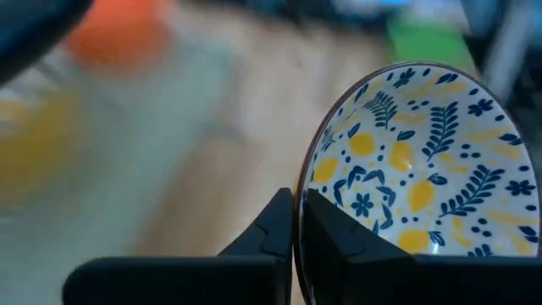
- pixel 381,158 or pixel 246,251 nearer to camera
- pixel 246,251
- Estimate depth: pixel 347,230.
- 7.0 cm
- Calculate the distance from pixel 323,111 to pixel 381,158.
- 25.6 cm
